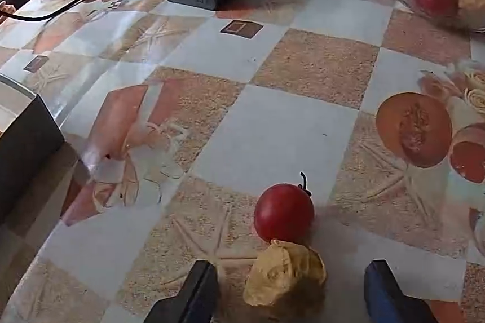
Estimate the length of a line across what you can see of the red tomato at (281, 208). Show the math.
True size ≈ 2.1 cm
Opposite edges: (254, 208), (314, 208)
Size in the image = 314 - 254 = 60 px
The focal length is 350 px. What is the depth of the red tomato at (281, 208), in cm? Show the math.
Depth = focal length × true size / size in the image = 350 × 2.1 / 60 = 12.2 cm
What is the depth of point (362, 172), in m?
0.150
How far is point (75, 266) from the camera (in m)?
0.124
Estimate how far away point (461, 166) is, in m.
0.152
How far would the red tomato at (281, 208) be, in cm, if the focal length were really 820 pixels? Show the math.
Depth = focal length × true size / size in the image = 820 × 2.1 / 60 = 28.7 cm
